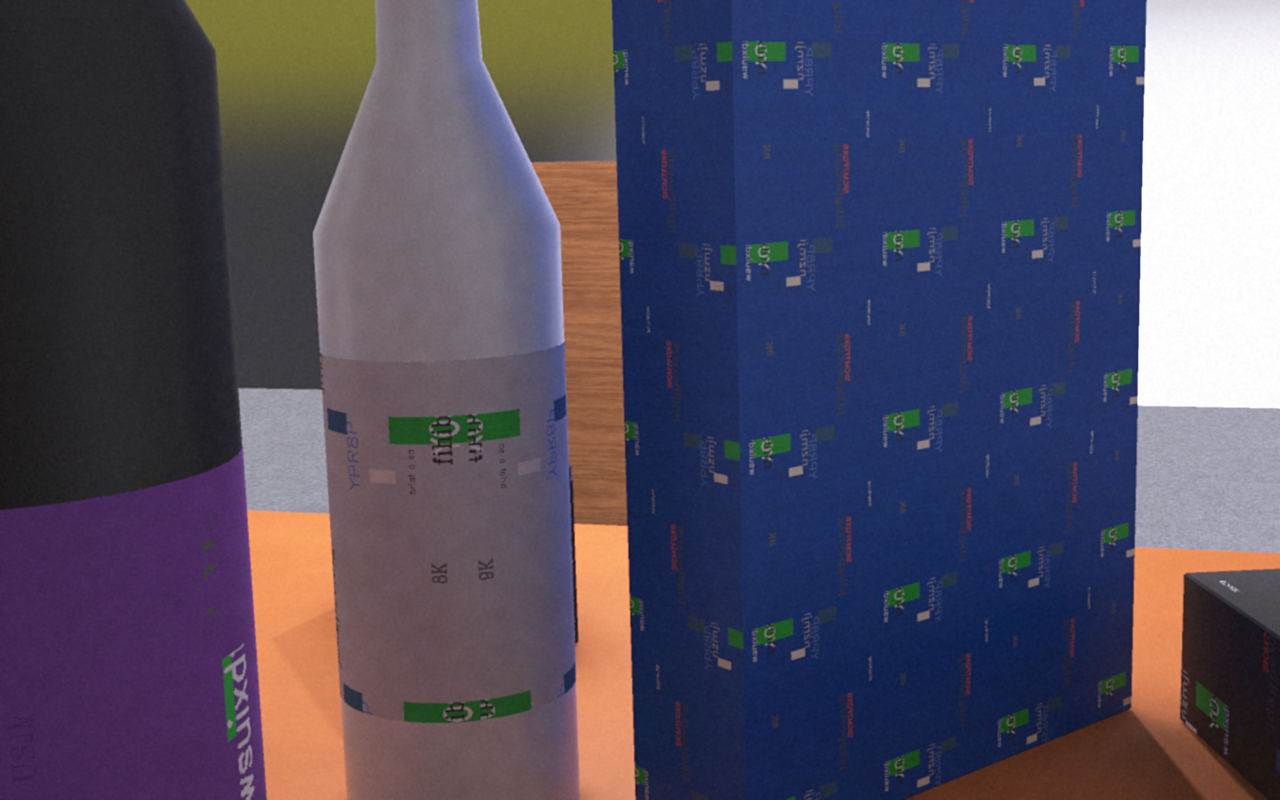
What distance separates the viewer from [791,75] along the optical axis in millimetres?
468

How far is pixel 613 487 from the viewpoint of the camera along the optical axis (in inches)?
91.52

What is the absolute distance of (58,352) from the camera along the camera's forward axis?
0.282m

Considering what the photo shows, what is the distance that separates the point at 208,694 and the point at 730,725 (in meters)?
0.212

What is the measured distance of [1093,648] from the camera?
23.22 inches

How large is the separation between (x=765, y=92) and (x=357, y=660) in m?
0.211

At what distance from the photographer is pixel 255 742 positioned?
33.1 cm

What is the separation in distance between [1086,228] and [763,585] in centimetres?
17.8

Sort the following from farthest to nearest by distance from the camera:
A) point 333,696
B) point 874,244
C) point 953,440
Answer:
1. point 333,696
2. point 953,440
3. point 874,244

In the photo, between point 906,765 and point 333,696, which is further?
point 333,696

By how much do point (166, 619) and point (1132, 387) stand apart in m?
0.389

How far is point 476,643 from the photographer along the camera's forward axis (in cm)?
49.9

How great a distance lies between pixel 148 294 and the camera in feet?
0.960

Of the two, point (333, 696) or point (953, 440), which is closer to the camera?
point (953, 440)

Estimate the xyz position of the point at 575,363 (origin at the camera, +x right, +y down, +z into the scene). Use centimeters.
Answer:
(-8.9, -5.1, 231.0)

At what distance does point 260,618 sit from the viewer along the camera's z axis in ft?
2.477

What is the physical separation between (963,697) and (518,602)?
154 mm

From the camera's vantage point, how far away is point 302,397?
531.2cm

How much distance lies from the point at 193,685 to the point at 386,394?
0.617ft

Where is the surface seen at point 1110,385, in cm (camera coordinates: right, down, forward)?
(16.4, -0.5, 57.9)

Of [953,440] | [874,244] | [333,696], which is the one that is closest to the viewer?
[874,244]

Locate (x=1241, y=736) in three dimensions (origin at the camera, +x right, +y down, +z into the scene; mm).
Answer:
(196, 110, 543)

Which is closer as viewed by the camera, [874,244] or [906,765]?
[874,244]
